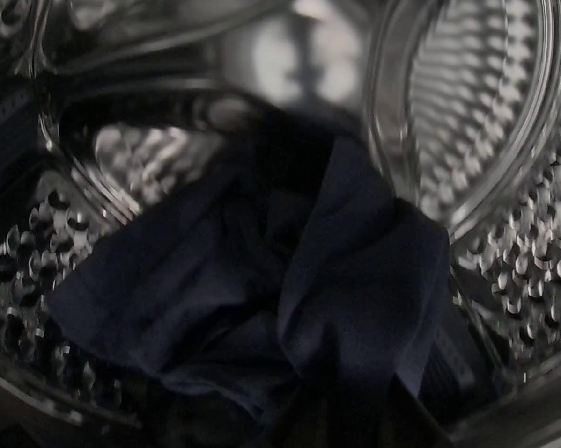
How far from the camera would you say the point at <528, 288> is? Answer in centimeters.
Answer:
14.9cm
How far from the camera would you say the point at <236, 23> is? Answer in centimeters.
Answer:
12.8cm
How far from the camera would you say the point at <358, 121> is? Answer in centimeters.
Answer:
16.4cm
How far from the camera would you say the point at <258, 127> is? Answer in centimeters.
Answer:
18.0cm
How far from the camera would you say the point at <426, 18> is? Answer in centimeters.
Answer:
11.0cm
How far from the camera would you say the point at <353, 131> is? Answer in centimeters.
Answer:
17.0cm
